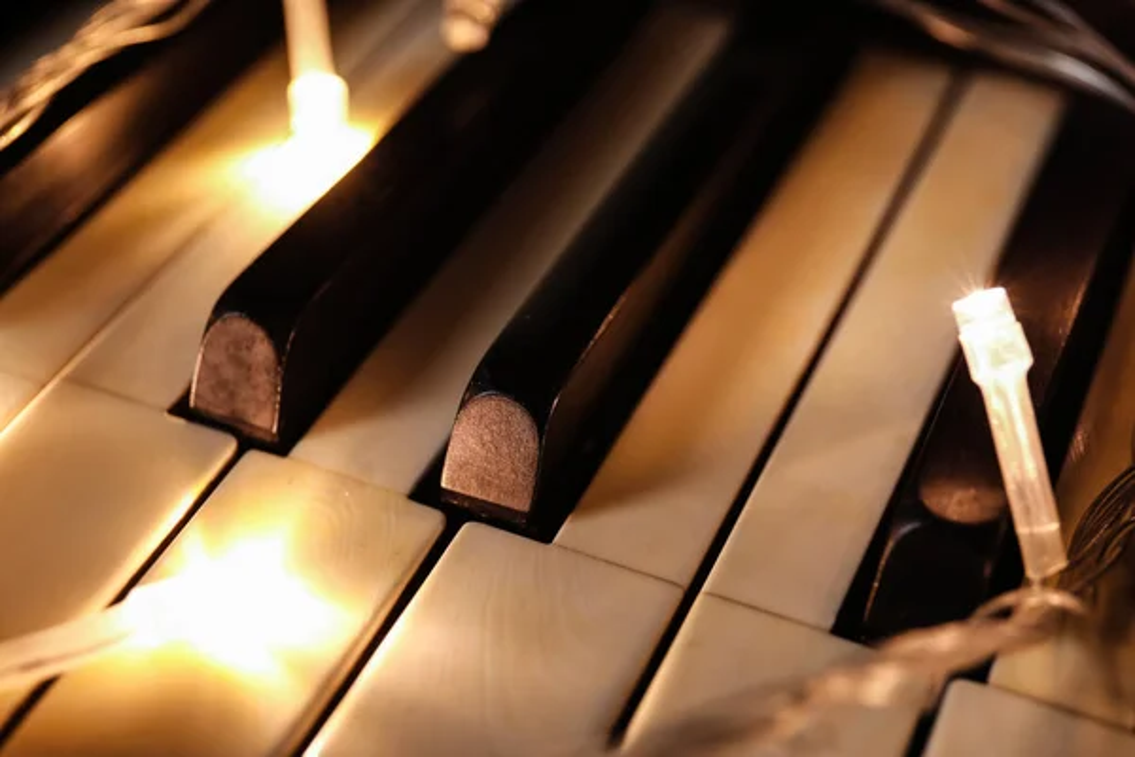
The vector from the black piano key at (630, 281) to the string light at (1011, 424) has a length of 4.6 cm.
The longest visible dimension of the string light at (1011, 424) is 3.0 cm.
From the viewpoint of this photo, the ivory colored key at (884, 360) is 25.9 cm away.
